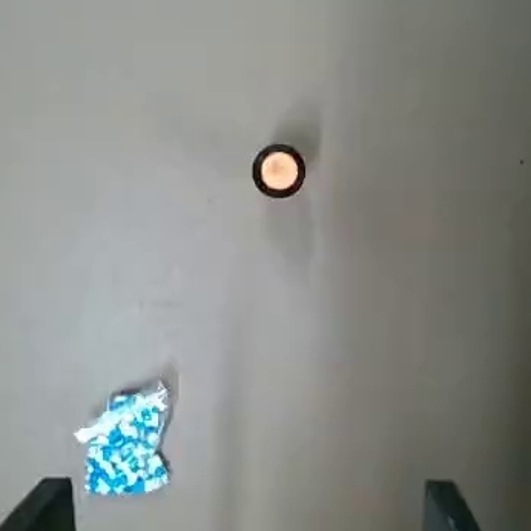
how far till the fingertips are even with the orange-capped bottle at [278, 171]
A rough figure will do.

34 cm forward.

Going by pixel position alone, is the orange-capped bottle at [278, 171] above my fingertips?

Yes.

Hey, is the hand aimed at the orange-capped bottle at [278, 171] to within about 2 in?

No.

